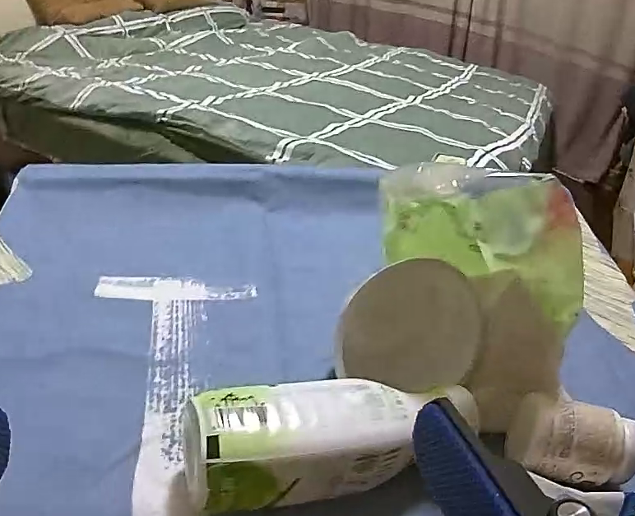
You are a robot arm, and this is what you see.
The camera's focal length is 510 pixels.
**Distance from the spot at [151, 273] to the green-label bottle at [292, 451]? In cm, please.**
22.1

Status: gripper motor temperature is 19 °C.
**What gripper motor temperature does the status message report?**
The status message reports a gripper motor temperature of 19 °C.

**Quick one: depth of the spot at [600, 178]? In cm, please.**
277.4

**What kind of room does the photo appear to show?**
The photo appears to show a bedroom.

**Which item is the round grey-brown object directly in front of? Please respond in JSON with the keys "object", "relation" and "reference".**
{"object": "round grey-brown object", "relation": "in front of", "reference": "green plastic bag"}

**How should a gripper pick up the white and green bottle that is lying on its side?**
The gripper should close gently across the middle of the bottle's body, as it may roll if it is pushed.

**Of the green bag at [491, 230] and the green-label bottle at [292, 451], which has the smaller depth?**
green-label bottle

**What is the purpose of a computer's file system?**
A file system organises how data is stored, named and retrieved on a storage device.

